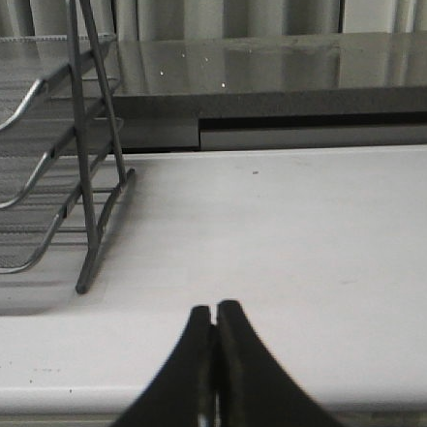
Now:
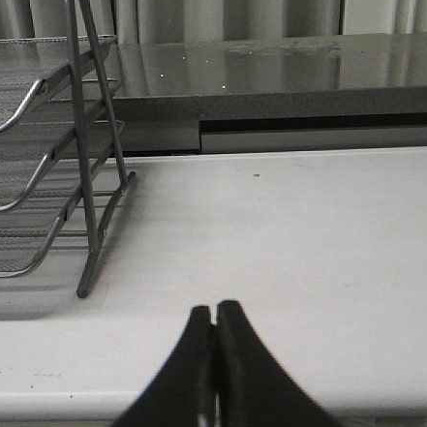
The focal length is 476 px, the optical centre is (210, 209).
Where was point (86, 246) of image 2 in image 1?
[85, 242]
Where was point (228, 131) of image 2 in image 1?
[227, 129]
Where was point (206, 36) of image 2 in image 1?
[206, 33]
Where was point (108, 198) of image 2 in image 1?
[108, 194]
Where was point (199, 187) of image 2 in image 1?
[199, 184]
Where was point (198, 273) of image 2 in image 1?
[196, 270]
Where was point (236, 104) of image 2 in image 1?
[236, 102]
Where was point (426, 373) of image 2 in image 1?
[422, 369]
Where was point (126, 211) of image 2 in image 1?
[125, 208]
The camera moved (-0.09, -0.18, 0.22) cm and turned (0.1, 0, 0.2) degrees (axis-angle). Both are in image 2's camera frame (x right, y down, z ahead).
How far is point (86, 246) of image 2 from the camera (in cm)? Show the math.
Match in image 1: (85, 242)
Lens distortion: small
Without the rotation = (85, 242) rotated by (-0.1, 0, -0.2) degrees = (85, 243)
Shift in y = 243 - 246 = -3 px, too small to triangulate
Depth by eye ≈ 50.7 cm
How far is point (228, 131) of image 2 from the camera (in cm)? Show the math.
Match in image 1: (227, 129)
Lens distortion: small
Without the rotation = (227, 129) rotated by (-0.1, 0, -0.2) degrees = (227, 130)
Shift in x = 227 - 228 = -1 px, too small to triangulate
Depth by eye ≈ 73.5 cm
